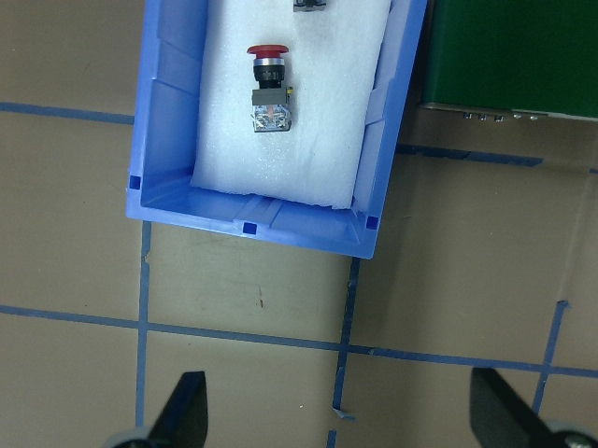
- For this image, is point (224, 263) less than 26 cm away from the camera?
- No
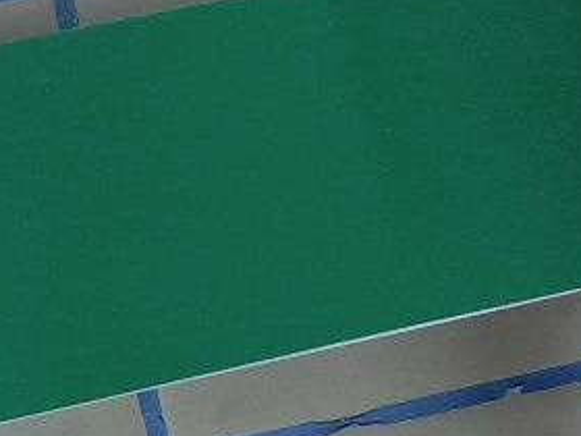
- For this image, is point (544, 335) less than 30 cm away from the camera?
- No
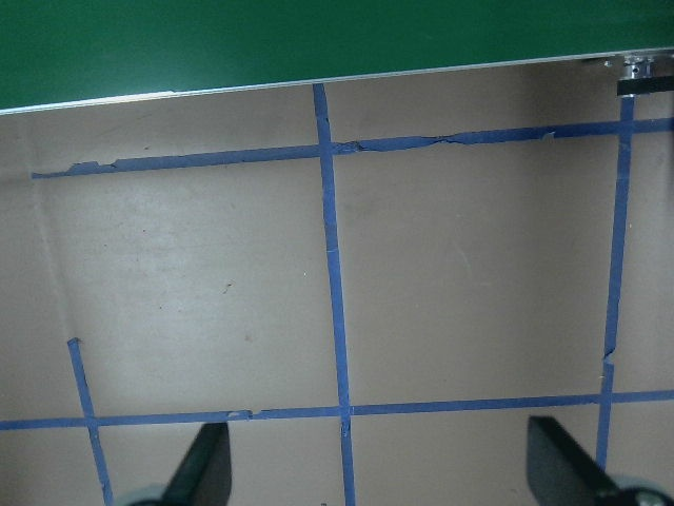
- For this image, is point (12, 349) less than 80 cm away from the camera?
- Yes
